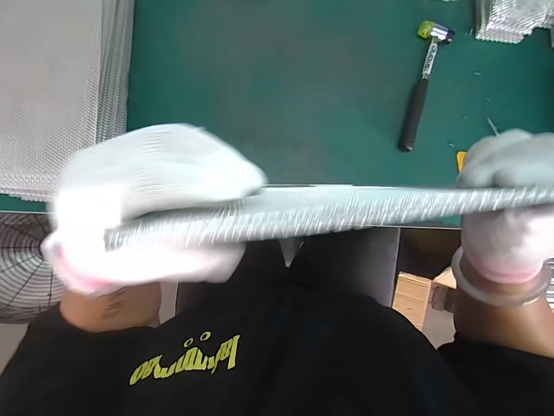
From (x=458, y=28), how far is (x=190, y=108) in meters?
0.528

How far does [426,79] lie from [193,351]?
55.4 cm

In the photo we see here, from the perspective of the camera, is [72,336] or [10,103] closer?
[72,336]

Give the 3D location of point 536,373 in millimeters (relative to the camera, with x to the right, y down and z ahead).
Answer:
(239, 152, 246)

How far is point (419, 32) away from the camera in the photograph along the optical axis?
50.2 cm

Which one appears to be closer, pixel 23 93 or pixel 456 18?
pixel 23 93

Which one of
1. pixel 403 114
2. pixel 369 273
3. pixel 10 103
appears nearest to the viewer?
pixel 10 103

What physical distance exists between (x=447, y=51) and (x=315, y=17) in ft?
0.865

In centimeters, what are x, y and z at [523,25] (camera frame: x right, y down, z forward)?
(45.1, -33.3, 48.8)

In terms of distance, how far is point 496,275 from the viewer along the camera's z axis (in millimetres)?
237

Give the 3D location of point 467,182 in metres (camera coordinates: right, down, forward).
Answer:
(0.127, -0.017, 0.178)

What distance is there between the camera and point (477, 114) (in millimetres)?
504

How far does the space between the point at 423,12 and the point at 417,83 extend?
0.498ft

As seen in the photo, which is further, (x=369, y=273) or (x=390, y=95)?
(x=369, y=273)

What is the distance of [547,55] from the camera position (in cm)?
54.2

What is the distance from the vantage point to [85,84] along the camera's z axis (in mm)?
342

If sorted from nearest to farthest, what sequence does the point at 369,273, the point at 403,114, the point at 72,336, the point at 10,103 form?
1. the point at 72,336
2. the point at 10,103
3. the point at 403,114
4. the point at 369,273

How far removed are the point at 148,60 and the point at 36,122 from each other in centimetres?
18.8

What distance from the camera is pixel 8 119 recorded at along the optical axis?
33.3 centimetres

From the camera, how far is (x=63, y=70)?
33.9cm

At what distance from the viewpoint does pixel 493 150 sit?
0.179 meters

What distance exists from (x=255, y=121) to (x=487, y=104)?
442mm

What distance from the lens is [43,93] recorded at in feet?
1.108
